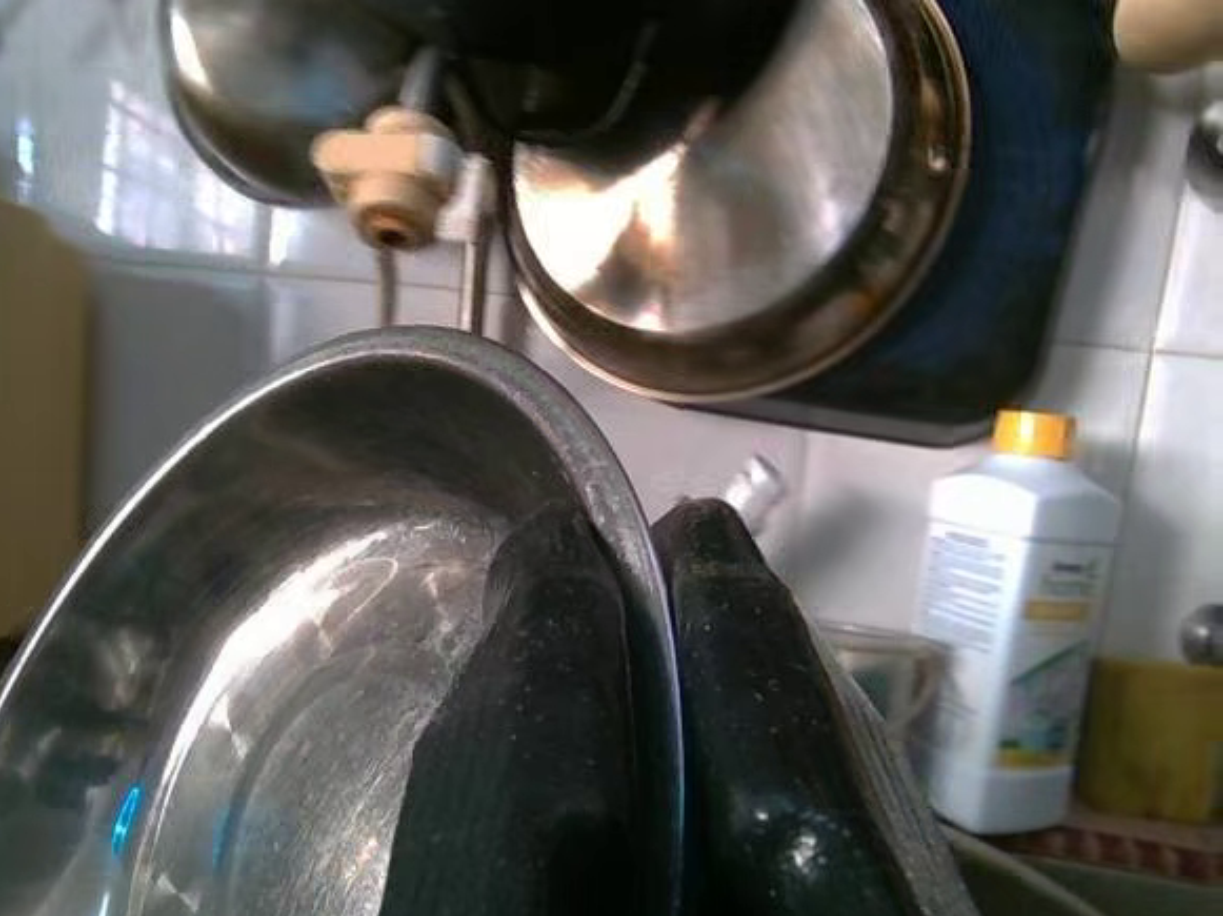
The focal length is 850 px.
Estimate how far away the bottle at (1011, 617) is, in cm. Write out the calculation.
Actual span: about 22.6 cm
Opposite edges: (985, 833), (1036, 413)
Span in pixels = sqrt((1036 - 985)^2 + (833 - 413)^2) = 423 px
Distance = focal length * actual span / span in pixels = 850 * 22.6 / 423 = 45.4 cm
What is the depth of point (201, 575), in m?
0.180
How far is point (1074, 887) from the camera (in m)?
0.452
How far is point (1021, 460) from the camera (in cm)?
45.8
